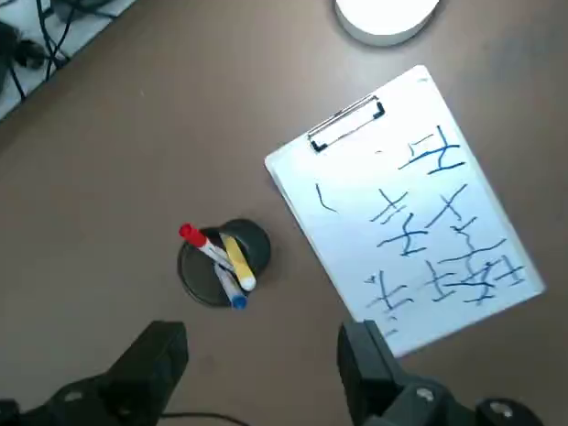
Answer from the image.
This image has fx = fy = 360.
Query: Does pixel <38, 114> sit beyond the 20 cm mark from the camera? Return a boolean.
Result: True
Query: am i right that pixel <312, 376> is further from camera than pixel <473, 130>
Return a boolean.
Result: True
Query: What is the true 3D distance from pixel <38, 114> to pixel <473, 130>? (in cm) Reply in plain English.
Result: The straight-line distance between pixel <38, 114> and pixel <473, 130> is 58.0 cm.
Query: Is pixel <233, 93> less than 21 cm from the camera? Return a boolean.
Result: False
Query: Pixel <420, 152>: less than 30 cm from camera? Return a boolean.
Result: False
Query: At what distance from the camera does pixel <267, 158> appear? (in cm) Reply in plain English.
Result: From where the picture was taken, pixel <267, 158> is about 45.5 cm away.
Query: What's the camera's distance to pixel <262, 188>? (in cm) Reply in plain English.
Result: From where the picture was taken, pixel <262, 188> is about 46.2 cm away.
